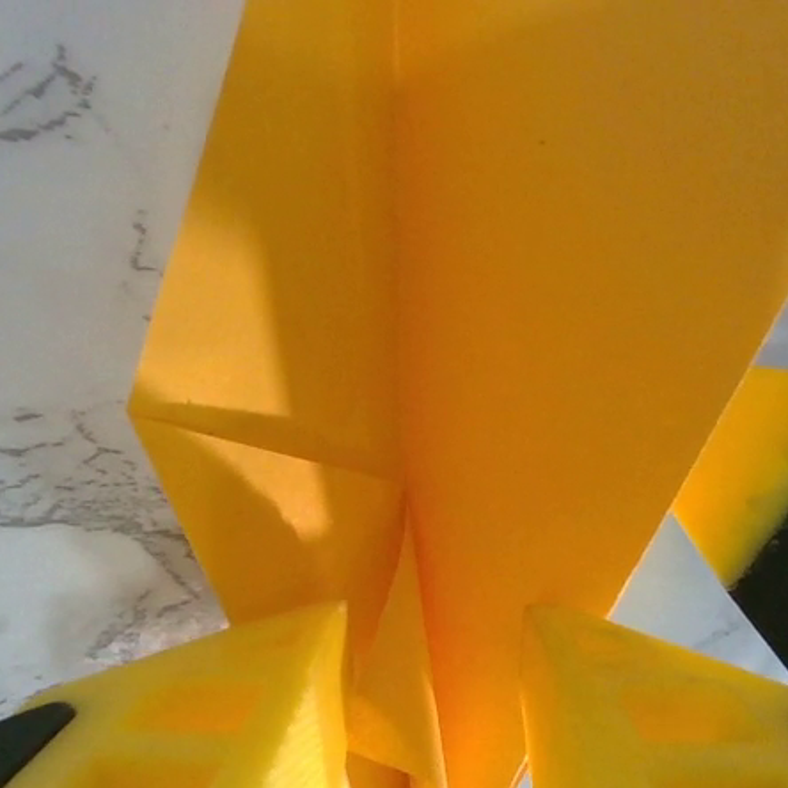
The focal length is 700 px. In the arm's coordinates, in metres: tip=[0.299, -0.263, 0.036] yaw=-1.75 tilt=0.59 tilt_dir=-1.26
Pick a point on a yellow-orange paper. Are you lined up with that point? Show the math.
Yellow-orange paper: pixel (494, 244)
Spot straight below the gripper: (437, 639)
Error right in the image ≈ 0.006 m
Error up in the image ≈ 0.053 m
Image right, in the arm's axes = (cos(yaw), sin(yaw)) = (cos(-1.75), sin(-1.75)) = (-0.178, -0.984)
Image up, in the arm's axes = (-sin(yaw), cos(yaw)) = (0.984, -0.178)
Move = error right * image right + error up * image up = 0.006 * (-0.178, -0.984) + 0.053 * (0.984, -0.178) = (0.051, -0.015) m
Target = tip + move = (0.299, -0.263) + (0.051, -0.015) = (0.350, -0.278) m
Distance to move = sqrt(0.051^2 + (-0.015)^2) = 0.053 m
Lined up (within 0.02 m)? 0.053 >= 0.02, so no
